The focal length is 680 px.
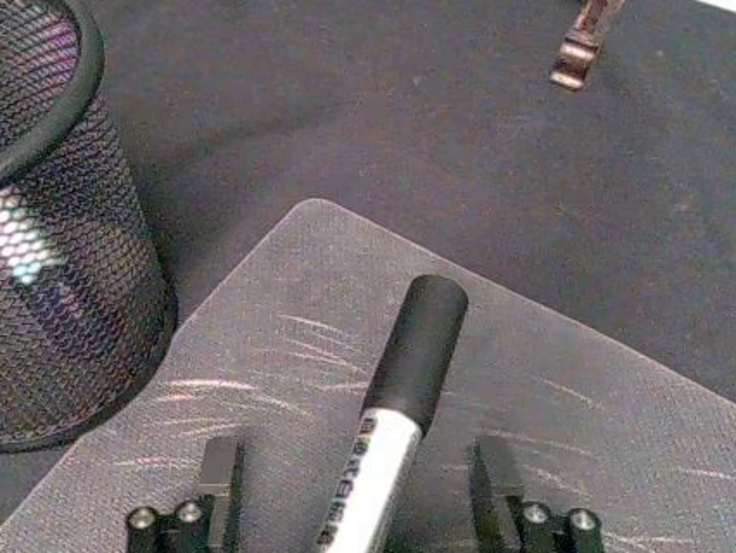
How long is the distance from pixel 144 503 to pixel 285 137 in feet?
0.48

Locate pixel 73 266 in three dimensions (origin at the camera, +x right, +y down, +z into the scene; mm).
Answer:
(-66, -2, 148)

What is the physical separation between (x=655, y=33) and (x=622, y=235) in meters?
0.13

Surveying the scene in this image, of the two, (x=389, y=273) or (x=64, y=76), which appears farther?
(x=389, y=273)

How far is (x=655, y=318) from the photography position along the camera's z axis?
22.4cm

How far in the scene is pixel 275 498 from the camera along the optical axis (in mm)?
183

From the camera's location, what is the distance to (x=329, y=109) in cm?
27.4

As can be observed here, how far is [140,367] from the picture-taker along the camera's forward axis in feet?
0.63

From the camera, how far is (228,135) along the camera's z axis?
10.34 inches

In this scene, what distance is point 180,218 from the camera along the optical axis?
237mm

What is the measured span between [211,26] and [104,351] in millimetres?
186

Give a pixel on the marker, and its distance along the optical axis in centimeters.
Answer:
(408, 353), 19.0 centimeters

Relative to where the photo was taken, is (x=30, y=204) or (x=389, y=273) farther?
(x=389, y=273)

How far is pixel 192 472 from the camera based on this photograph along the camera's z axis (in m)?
0.18

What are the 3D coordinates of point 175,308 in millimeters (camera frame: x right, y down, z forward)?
(-61, 10, 212)

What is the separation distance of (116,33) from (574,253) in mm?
219

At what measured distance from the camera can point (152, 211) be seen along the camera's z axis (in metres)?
0.24

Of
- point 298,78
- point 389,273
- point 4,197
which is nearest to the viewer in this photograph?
point 4,197
